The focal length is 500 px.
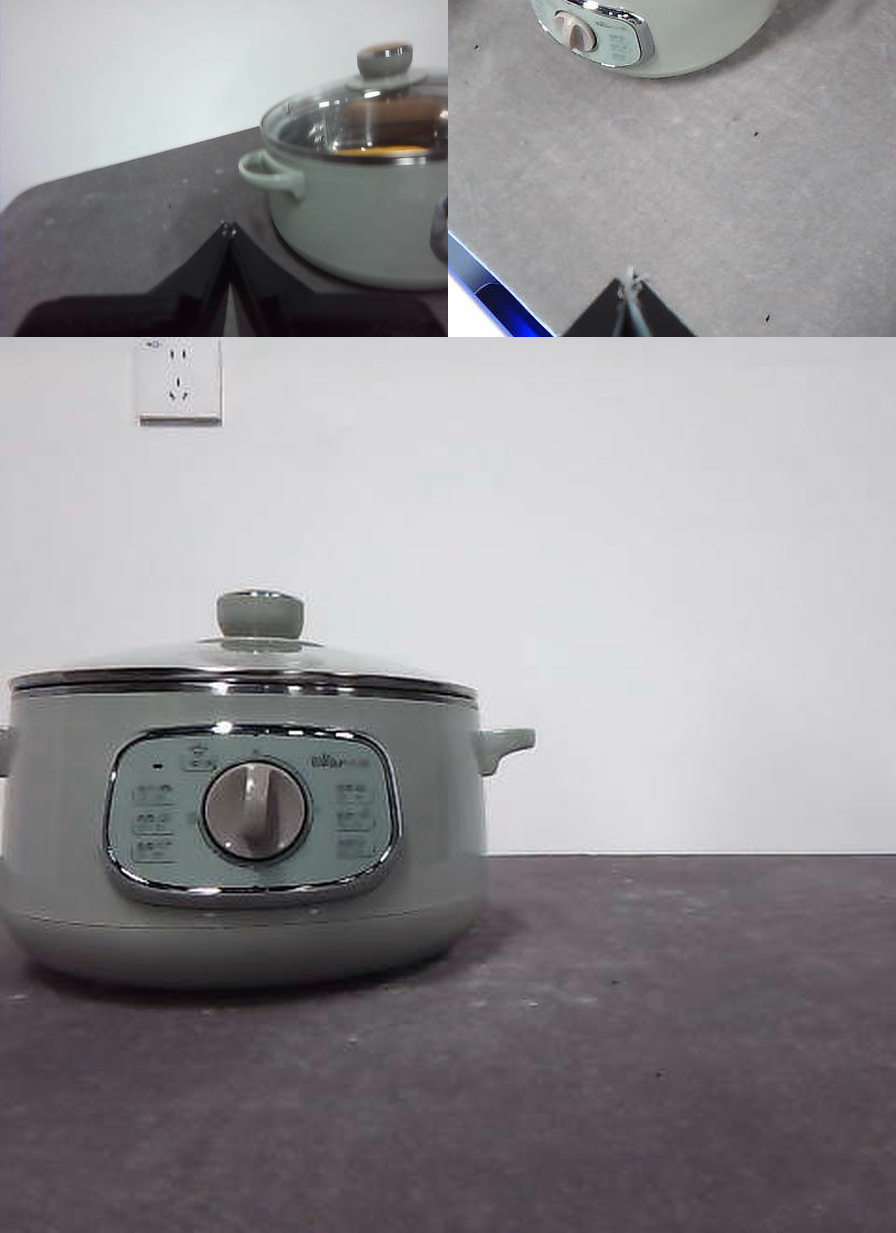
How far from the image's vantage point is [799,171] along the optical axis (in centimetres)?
45.4

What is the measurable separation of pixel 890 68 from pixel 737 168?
6.74 inches

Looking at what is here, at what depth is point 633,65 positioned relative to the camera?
440mm

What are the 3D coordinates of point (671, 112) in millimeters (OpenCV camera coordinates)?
(-1, -54, 479)

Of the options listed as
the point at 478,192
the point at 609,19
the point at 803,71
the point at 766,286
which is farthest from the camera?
the point at 803,71

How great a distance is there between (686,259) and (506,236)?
0.162 metres

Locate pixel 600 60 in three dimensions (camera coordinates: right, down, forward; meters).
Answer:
(-0.063, -0.095, 0.439)

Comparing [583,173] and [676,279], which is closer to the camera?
[676,279]

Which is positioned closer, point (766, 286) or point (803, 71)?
point (766, 286)

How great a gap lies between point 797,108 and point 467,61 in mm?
331

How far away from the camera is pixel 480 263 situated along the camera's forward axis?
1.409ft

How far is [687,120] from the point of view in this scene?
0.475m

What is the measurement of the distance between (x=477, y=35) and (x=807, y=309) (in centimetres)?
41.6

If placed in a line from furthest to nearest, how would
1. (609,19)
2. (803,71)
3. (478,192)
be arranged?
(803,71)
(478,192)
(609,19)

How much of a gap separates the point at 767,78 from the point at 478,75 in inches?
11.30

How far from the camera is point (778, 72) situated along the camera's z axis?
1.606 feet

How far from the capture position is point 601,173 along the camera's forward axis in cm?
45.9

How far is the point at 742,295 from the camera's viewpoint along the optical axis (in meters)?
0.417

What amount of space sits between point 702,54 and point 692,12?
0.058 meters

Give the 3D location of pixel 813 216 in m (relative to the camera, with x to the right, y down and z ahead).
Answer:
(0.122, 0.042, 0.440)

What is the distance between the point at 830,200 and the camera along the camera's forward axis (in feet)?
1.457

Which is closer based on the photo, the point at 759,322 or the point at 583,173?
the point at 759,322

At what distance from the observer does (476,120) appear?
1.579 ft
